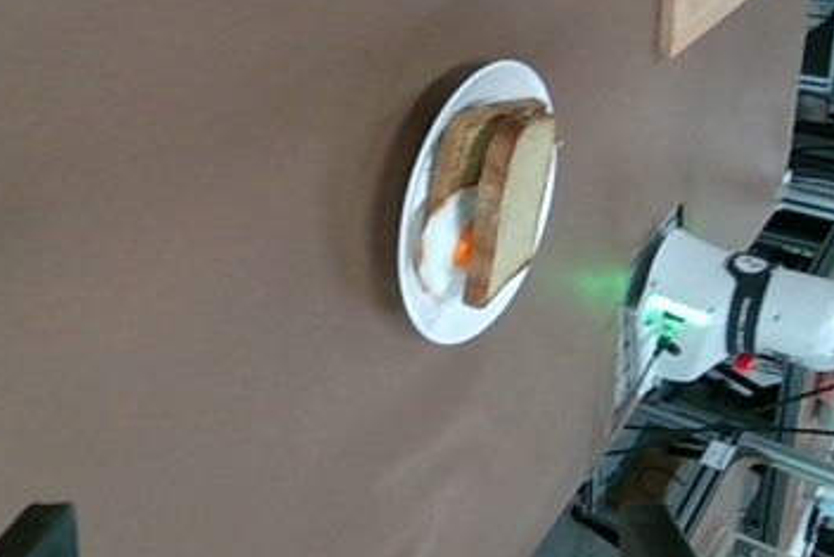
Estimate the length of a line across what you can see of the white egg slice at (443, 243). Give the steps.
Actual span ≈ 8.1 cm
Edge pixels: (437, 299), (450, 196)
Apparent span = sqrt((450 - 437)^2 + (299 - 196)^2) = 104 px
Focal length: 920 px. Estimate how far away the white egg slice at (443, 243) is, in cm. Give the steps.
Distance = focal length * actual span / apparent span = 920 * 8.1 / 104 = 71.7 cm
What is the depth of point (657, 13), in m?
1.012
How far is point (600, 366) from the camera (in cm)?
111.7
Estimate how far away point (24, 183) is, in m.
0.416
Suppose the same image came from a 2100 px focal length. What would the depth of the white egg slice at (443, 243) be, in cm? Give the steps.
Distance = focal length * actual span / apparent span = 2100 * 8.1 / 104 = 163.6 cm
